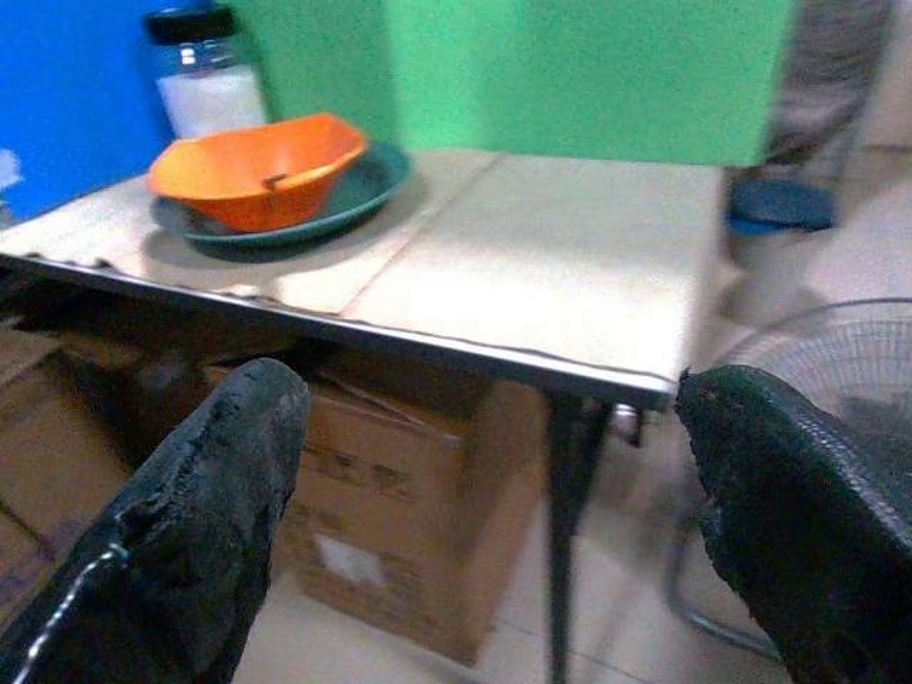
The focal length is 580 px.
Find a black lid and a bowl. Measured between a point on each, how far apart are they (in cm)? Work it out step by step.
Black lid: at (168, 27), depth: about 60.6 cm
Bowl: at (274, 163), depth: about 57.2 cm
Gap across the image: about 19.6 cm
Depth gap = 60.6 - 57.2 = 3.4 cm
Distance = sqrt(gap across the image^2 + depth gap^2) = sqrt(19.6^2 + 3.4^2) = 19.9 cm
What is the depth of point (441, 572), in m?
0.69
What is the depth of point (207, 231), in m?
0.48
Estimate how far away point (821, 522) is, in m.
0.07
